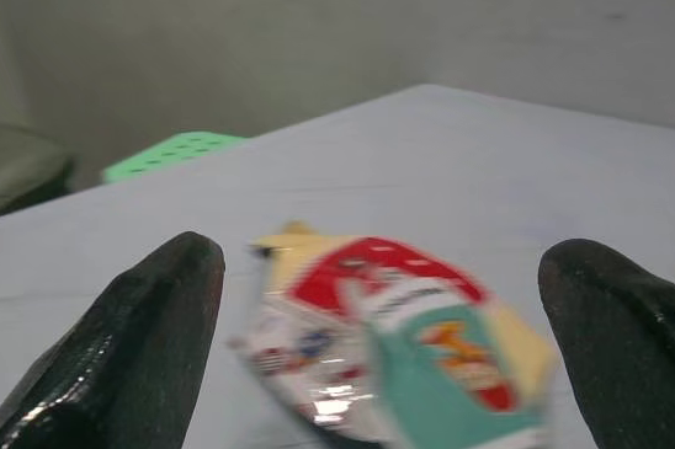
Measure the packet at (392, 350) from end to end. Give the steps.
Real span ≈ 13.4 cm
Edges: (268, 283), (540, 430)
Span in pixels = √((540 - 268)² + (430 - 283)²) = 309 px
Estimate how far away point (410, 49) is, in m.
0.821
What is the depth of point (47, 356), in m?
0.063
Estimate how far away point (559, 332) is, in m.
0.096
